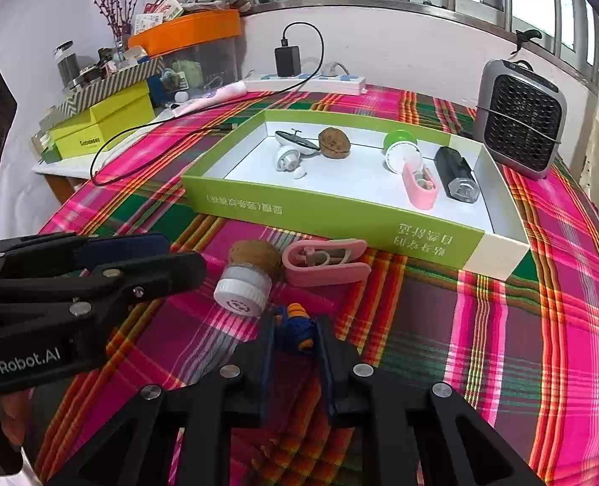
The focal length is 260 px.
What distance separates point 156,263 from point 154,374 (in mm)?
67

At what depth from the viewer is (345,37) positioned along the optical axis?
0.453 metres

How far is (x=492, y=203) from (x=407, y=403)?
187mm

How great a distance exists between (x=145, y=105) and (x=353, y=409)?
58.7 cm

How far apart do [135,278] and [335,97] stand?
422mm

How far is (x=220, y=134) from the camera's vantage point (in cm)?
31.1

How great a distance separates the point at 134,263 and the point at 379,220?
0.123 meters

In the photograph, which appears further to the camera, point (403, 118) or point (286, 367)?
point (403, 118)

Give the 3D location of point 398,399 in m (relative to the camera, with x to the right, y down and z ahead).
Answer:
(0.029, 0.045, 0.061)

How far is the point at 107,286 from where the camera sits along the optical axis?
70mm

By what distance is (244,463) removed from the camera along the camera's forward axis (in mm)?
82

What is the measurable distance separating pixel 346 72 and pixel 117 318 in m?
0.594

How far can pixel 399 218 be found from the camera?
13.4 cm

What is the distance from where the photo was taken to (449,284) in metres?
0.139

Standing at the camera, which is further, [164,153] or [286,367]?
[164,153]

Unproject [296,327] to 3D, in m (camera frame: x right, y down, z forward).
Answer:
(-0.001, 0.036, 0.109)

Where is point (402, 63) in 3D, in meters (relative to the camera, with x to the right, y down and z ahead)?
(0.234, -0.406, 0.448)

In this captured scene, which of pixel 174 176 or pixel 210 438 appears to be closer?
pixel 210 438

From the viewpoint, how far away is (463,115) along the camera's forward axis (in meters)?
0.367

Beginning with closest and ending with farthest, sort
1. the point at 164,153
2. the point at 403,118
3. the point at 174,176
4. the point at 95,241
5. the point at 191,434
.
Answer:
the point at 191,434 → the point at 95,241 → the point at 174,176 → the point at 164,153 → the point at 403,118

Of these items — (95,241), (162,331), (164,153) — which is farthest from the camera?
(164,153)

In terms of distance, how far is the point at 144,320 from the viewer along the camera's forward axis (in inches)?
5.31

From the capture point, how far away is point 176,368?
0.375 ft
